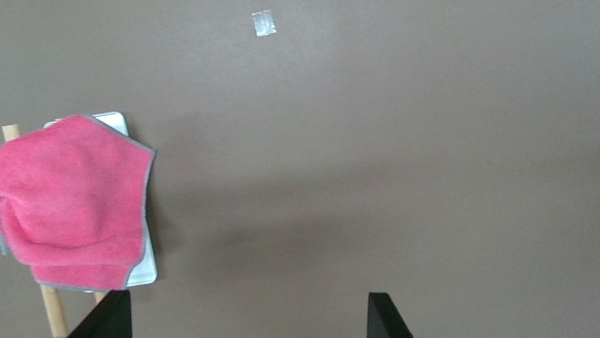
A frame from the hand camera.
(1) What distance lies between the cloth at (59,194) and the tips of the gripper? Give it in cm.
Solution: 33 centimeters
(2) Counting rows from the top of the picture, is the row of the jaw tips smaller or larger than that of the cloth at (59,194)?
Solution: larger
